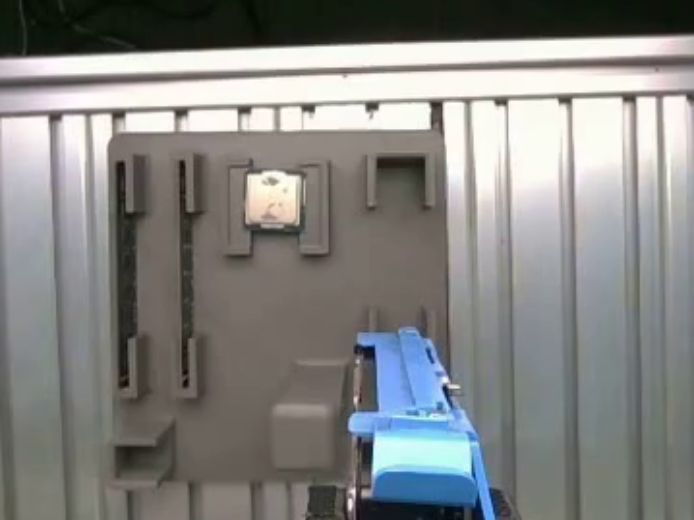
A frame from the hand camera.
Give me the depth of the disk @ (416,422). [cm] ~14.8 cm.
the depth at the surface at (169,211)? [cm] ~47.1 cm.
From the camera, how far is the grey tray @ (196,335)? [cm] ~47.6 cm.
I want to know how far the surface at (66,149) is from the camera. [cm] ~48.4 cm.
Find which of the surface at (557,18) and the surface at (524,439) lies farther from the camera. The surface at (557,18).
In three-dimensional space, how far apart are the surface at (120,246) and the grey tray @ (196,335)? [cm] ~7.1 cm.
